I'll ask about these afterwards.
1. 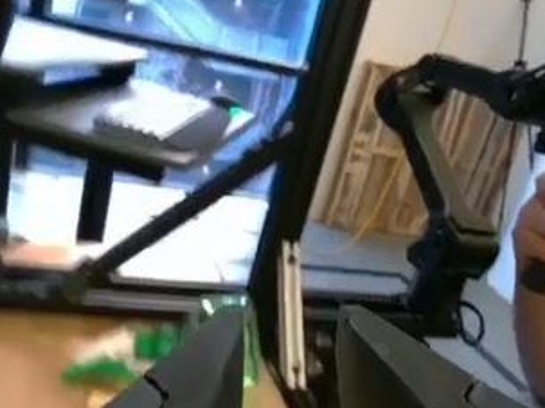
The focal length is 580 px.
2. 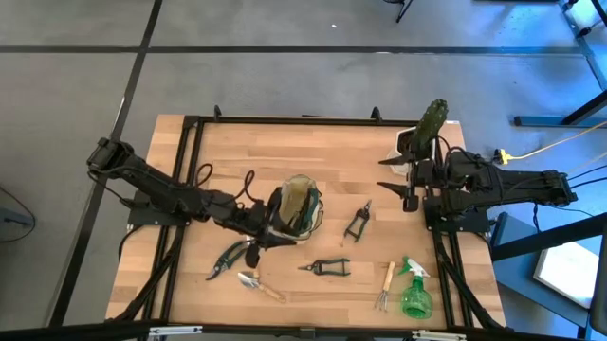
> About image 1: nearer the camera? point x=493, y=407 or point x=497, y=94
point x=493, y=407
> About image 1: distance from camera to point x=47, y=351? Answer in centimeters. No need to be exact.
53 cm
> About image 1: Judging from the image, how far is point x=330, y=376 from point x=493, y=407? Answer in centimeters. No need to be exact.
62 cm
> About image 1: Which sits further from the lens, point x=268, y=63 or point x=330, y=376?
point x=268, y=63
